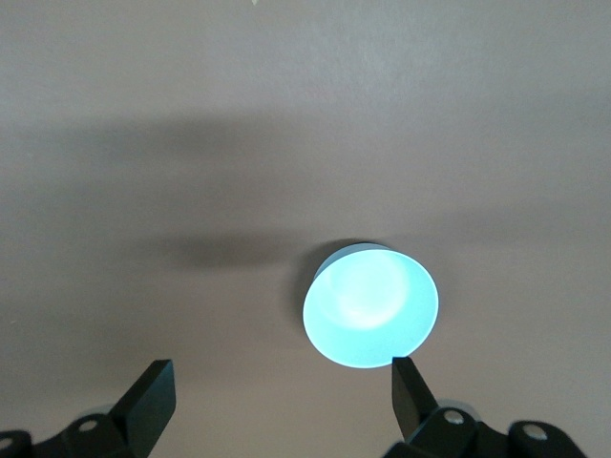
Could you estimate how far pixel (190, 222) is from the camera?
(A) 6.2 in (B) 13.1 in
(B) 13.1 in
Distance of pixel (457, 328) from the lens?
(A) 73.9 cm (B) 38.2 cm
(B) 38.2 cm
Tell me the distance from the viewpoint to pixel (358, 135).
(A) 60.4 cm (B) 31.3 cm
(B) 31.3 cm
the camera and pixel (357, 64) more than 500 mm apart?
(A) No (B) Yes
(A) No
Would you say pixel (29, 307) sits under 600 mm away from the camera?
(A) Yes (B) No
(A) Yes
